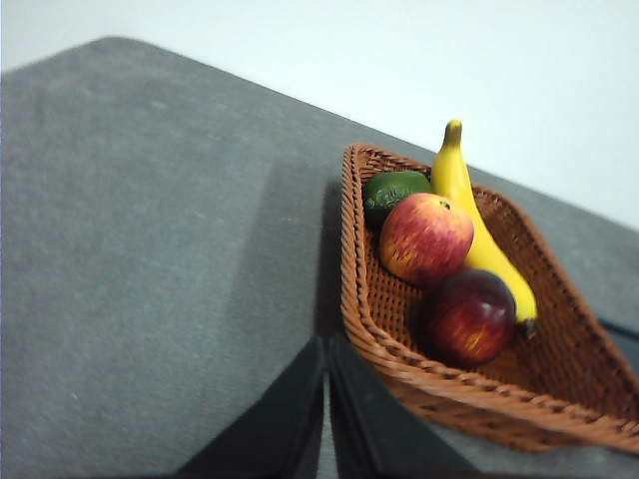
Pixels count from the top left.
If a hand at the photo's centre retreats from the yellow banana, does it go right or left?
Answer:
left
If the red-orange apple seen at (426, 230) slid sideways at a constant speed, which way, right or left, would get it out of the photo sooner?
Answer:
right
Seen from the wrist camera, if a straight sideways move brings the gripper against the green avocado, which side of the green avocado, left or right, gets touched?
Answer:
left
